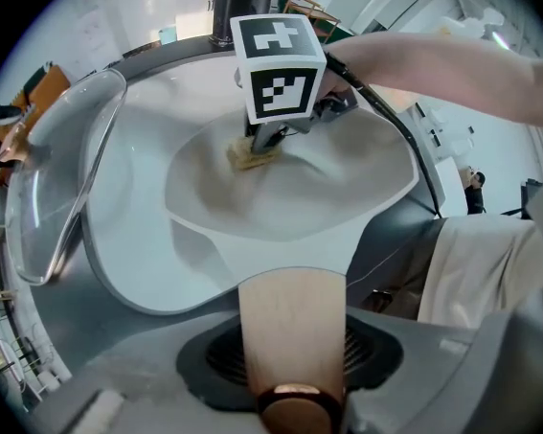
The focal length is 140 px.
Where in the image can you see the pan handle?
[291, 337]

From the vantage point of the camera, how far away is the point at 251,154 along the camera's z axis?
0.830ft

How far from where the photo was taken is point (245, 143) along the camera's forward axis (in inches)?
9.56

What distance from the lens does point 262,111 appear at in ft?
0.423

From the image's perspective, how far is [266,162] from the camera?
0.276 meters

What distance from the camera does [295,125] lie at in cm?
16.0

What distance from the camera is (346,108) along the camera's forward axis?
0.154 m

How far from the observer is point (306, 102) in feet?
0.401
